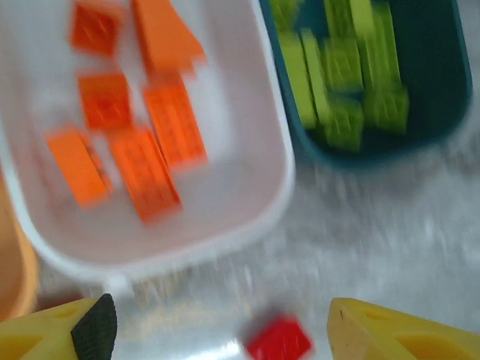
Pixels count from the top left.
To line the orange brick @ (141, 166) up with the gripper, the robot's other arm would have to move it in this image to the right.
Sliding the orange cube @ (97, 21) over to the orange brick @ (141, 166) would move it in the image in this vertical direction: down.
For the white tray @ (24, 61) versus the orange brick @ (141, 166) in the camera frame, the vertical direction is up.
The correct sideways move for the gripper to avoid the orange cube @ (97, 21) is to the right.
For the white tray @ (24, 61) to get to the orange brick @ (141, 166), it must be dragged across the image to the right.
